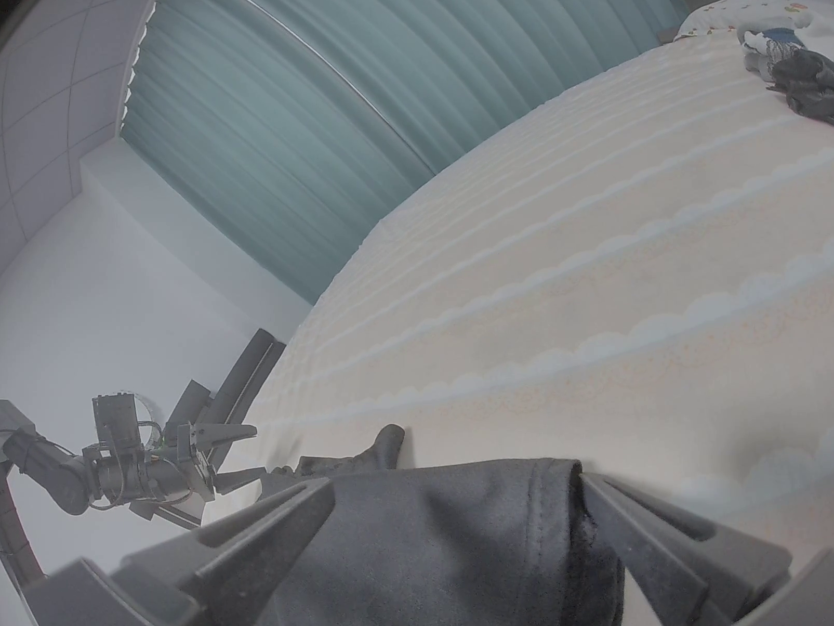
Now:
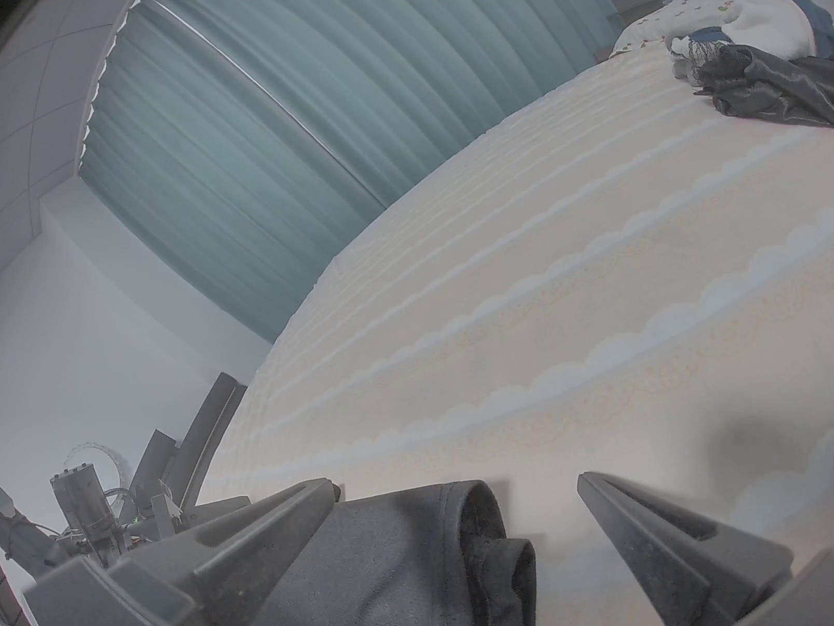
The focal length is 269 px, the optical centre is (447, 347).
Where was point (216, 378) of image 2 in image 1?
[254, 334]
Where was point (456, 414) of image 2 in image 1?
[549, 358]
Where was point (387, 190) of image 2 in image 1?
[438, 157]
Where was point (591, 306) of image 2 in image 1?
[686, 266]
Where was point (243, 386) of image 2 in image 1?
[281, 343]
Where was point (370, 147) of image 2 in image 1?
[423, 113]
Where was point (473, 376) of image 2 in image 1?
[566, 323]
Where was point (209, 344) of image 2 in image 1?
[251, 301]
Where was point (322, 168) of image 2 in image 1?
[373, 132]
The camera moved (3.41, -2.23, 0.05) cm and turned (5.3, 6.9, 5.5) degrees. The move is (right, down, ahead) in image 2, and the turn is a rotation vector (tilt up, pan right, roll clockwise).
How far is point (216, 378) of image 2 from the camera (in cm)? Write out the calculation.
Match in image 1: (254, 334)
Lens distortion: too large to triangulate
Depth by eye ≈ 171.6 cm
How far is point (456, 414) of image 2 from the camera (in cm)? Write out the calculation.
Match in image 1: (549, 358)
Lens distortion: small
Corrected for the turn = (549, 358) rotated by (-5.3, -6.9, -5.5) degrees = (516, 374)
Parallax in x = 516 − 456 = 60 px
Pixels from centre = 516 − 447 = 69 px
Depth = (focal length × move right − pixels from centre × move ahead) / parallax = (269 × 3.41 − 69 × 0.05) / 60 = (917.29 − 3.45) / 60 = 913.84 / 60 = 15.2 cm
